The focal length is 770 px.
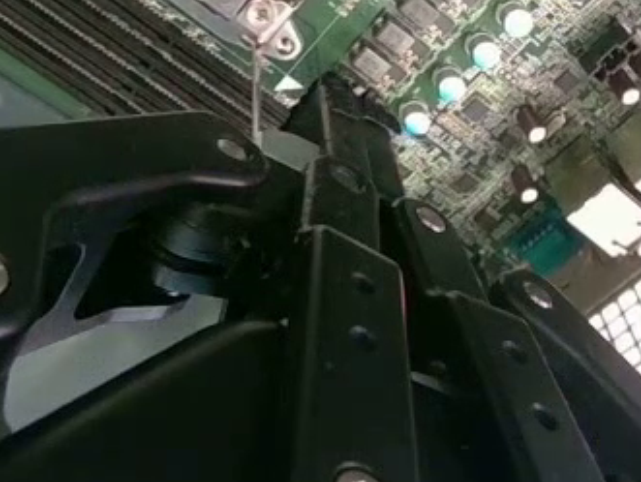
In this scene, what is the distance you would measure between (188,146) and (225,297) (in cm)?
2.3

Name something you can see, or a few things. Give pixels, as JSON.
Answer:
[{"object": "thin wire locking lever", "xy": [258, 74]}]

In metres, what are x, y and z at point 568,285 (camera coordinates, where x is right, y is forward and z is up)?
(0.078, 0.249, -0.014)

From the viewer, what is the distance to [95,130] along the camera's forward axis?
0.097 m

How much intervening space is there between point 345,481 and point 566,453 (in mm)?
28

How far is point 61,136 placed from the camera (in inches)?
3.63

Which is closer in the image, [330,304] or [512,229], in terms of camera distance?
[330,304]

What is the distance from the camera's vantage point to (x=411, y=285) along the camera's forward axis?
11.0 centimetres

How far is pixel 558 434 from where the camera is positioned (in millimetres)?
84

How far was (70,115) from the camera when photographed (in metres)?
0.236

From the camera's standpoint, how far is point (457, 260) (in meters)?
0.118

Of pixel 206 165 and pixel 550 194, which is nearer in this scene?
pixel 206 165

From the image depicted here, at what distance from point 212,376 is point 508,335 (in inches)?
1.54

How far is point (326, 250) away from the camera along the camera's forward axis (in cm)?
9.5

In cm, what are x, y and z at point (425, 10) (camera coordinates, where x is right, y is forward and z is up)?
(2.9, 21.1, 6.4)

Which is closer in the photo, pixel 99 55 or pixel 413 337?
pixel 413 337

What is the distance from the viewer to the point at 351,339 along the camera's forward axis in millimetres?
83
